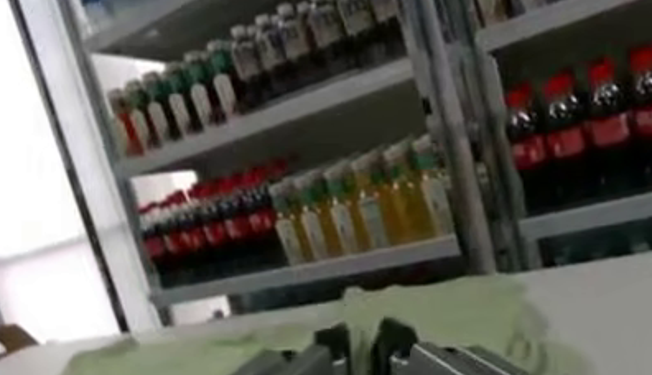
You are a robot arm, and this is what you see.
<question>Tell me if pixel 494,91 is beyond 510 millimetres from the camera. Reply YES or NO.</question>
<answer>YES.</answer>
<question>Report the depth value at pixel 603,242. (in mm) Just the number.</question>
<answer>1064</answer>
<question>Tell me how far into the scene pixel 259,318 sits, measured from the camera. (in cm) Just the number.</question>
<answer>62.3</answer>
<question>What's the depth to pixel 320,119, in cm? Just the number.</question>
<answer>147.3</answer>
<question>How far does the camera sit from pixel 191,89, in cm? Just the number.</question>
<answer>131.3</answer>
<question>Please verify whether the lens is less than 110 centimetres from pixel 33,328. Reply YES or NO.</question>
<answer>NO.</answer>
